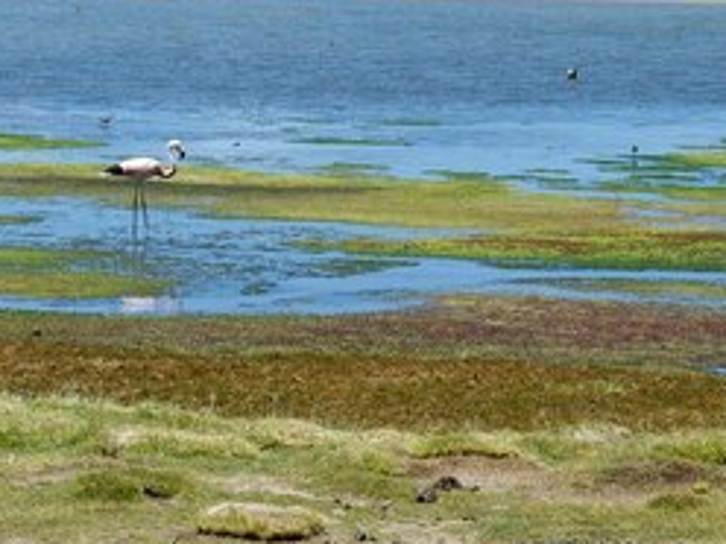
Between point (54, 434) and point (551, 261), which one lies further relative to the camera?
point (551, 261)

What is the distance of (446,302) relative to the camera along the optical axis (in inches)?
1603

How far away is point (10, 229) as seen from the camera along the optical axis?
4857cm

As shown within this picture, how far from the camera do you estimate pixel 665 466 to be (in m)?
25.0

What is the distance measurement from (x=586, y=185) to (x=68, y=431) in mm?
33461

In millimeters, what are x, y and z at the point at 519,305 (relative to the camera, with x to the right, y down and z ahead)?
(2679, 572, 40393)

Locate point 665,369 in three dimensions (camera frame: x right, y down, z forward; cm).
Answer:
(447, 144, 3504)

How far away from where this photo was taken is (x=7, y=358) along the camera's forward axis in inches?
1346

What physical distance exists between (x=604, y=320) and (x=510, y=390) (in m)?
6.98

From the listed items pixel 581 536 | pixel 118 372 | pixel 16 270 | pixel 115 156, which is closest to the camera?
pixel 581 536

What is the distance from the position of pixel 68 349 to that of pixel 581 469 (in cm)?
1222

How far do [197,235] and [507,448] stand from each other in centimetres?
2367

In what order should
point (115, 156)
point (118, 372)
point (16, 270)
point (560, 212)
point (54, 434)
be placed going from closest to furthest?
point (54, 434), point (118, 372), point (16, 270), point (560, 212), point (115, 156)

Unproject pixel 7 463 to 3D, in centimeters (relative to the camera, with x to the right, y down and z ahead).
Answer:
(-368, 199, 2393)

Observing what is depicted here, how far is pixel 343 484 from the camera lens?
23.8m

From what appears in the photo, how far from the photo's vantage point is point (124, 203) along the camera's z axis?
53.1 m

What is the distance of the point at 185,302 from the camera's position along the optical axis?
134ft

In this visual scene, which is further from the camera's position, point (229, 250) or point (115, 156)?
point (115, 156)

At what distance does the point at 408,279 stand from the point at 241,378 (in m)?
11.1

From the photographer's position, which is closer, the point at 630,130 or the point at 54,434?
the point at 54,434

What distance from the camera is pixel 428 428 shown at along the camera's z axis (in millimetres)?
29684

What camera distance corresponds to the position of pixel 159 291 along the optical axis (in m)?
41.8

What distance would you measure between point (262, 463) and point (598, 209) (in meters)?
29.4
